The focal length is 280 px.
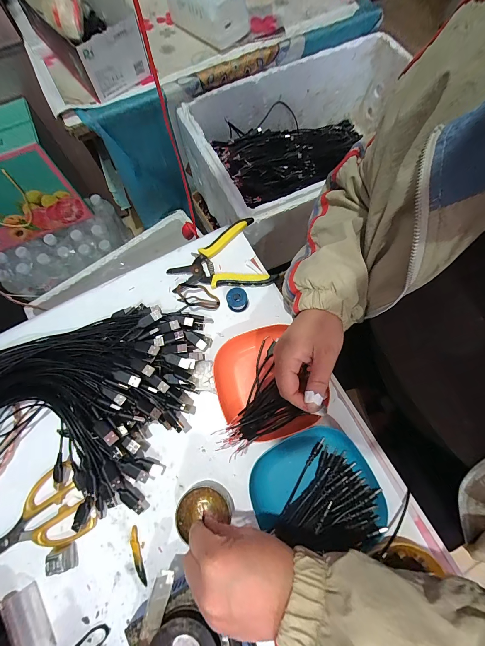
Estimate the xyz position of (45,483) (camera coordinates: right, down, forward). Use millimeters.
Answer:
(-254, 207, 363)

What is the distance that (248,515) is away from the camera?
346 millimetres

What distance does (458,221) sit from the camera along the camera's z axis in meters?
0.189

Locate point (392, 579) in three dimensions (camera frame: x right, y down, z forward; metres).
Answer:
(0.113, 0.194, 0.212)

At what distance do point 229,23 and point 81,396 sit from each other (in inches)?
28.20

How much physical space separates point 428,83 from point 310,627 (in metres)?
0.401

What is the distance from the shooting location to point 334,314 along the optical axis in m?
0.305

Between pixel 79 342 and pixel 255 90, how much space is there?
25.08 inches

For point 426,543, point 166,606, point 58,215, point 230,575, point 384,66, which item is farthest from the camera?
point 58,215

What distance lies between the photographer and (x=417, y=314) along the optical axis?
24.8 centimetres

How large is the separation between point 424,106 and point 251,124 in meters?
0.595

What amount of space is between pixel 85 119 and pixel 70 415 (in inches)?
20.60

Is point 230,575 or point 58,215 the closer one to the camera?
point 230,575

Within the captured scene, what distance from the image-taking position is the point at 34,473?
366 millimetres

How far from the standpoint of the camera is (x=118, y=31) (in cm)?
45.2

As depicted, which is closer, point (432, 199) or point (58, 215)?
point (432, 199)

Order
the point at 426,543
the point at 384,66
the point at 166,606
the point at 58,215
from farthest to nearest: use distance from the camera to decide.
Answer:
the point at 58,215 → the point at 384,66 → the point at 426,543 → the point at 166,606

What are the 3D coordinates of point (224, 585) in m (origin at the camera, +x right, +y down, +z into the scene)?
(-0.014, 0.206, 0.221)

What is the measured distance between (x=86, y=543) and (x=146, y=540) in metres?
0.074

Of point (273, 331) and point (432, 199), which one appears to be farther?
point (273, 331)

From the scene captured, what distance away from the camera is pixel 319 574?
225 mm

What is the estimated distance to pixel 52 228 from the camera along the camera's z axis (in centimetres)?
79.5

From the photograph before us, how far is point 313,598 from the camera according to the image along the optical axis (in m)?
0.212
